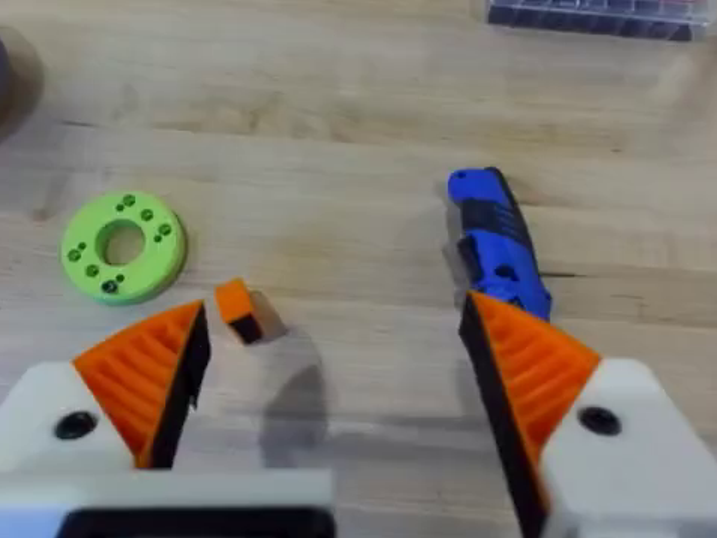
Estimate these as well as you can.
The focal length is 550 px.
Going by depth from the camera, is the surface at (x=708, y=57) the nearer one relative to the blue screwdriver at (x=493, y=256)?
no
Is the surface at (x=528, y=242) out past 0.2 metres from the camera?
yes
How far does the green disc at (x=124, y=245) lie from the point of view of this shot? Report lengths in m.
0.422 metres
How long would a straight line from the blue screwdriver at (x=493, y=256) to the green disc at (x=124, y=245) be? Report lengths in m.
0.283 metres
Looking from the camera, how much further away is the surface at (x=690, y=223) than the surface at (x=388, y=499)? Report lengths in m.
0.076 metres
